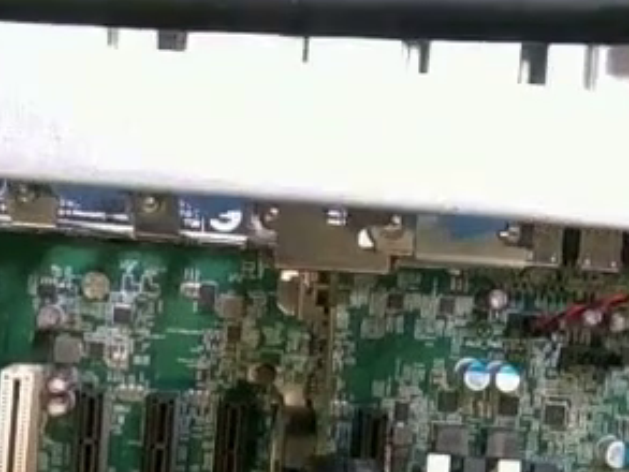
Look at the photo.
[request] Estimate how far from the lens point [423, 363] is. Answer in m. Number only.
[reply] 0.256
[request] Measure the straight-line distance from point [101, 279] to point [61, 65]. Answer in m. Number only.
[reply] 0.156
[request] Along the viewing direction, how far away is point [550, 361], in m? Number only.
[reply] 0.259
[request] Give me the depth of point [116, 187]. Answer in m. Number only.
[reply] 0.099
[request] Please report the distance between the lens and point [101, 279]. Answer in m. Number only.
[reply] 0.247
[request] How far does point [423, 363] sit from point [464, 443], in m? Number only.
[reply] 0.026
[request] I want to know how far point [116, 187] is from point [273, 159]. Answer in m. Number only.
[reply] 0.019
